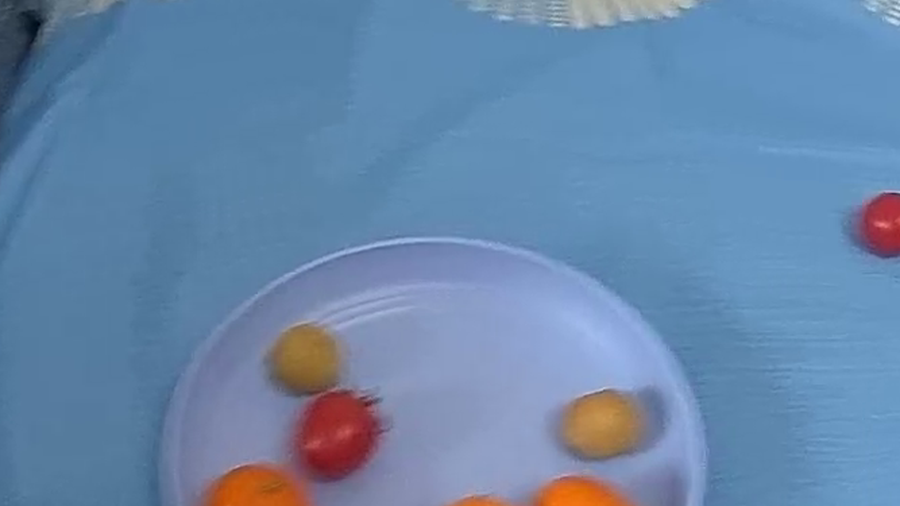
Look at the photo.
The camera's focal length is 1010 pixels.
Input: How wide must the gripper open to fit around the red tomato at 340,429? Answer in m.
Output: Approximately 0.032m
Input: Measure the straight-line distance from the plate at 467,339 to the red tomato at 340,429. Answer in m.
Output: Approximately 0.074m
